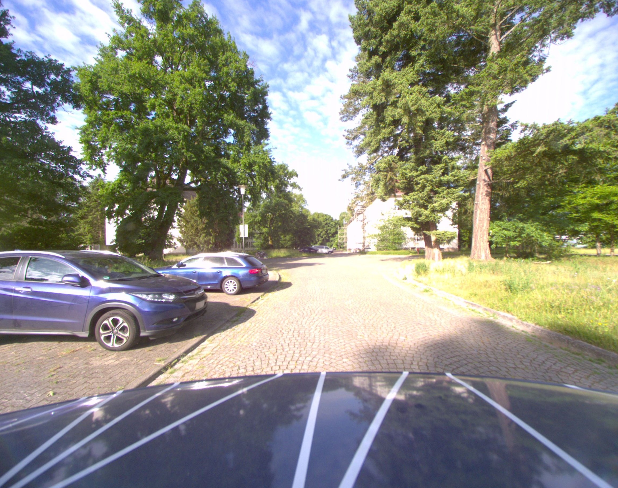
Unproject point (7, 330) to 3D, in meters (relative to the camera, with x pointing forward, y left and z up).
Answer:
(3.98, 4.56, -1.31)

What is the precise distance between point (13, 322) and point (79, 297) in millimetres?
992

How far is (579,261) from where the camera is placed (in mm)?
13712

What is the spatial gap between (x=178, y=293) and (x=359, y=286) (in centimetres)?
724

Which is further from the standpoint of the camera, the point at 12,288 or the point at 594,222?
the point at 594,222

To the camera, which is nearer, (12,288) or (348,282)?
(12,288)

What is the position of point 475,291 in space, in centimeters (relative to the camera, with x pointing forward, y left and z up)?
(715, -517, -147)

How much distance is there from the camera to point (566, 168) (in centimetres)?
1084

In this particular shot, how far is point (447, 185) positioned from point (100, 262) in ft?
54.3

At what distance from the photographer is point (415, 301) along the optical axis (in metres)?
7.31

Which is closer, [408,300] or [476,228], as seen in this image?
[408,300]

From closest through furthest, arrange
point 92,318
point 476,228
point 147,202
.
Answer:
point 92,318, point 476,228, point 147,202

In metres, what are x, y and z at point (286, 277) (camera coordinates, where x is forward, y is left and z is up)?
(14.25, 1.24, -1.99)

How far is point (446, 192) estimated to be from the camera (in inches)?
566

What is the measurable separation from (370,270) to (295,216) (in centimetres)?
4437

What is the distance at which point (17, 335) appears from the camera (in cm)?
395

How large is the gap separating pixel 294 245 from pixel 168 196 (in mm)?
53926

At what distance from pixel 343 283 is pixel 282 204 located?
163 feet

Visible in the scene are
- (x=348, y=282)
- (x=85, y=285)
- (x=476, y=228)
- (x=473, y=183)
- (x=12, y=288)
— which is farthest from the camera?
(x=473, y=183)

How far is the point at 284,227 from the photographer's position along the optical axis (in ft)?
191

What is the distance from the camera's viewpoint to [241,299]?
27.9 feet

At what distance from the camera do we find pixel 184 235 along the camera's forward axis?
146 feet

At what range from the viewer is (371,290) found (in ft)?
30.5
